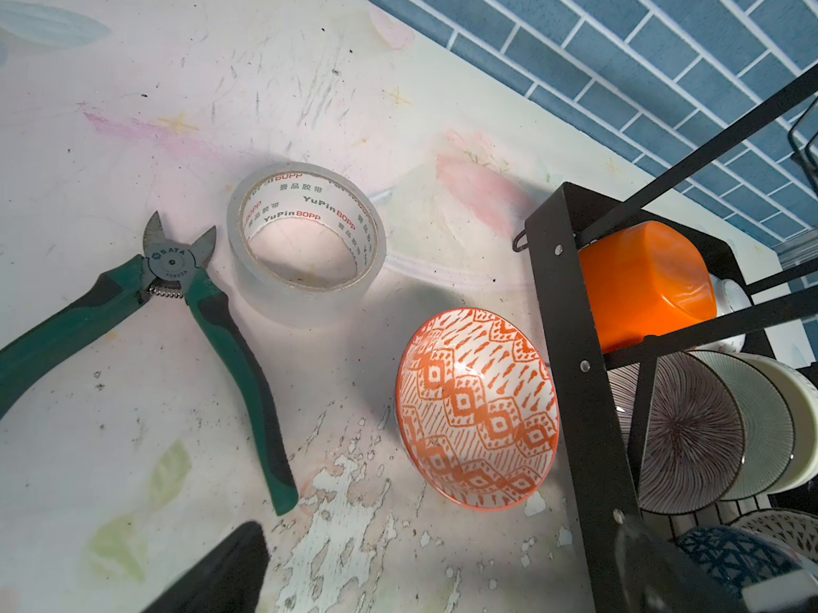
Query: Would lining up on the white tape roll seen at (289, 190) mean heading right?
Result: no
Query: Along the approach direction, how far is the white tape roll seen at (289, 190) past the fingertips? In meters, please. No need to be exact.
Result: 0.19m
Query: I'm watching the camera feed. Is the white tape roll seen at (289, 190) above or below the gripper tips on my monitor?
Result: above
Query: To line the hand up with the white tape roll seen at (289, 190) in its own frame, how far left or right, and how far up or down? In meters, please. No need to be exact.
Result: left by 0.10m, up by 0.06m
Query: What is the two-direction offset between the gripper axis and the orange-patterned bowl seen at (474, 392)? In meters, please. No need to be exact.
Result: right by 0.03m, down by 0.08m
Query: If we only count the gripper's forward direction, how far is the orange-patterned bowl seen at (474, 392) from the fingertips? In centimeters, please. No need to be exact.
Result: 16cm
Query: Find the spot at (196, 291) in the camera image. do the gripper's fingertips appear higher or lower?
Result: lower
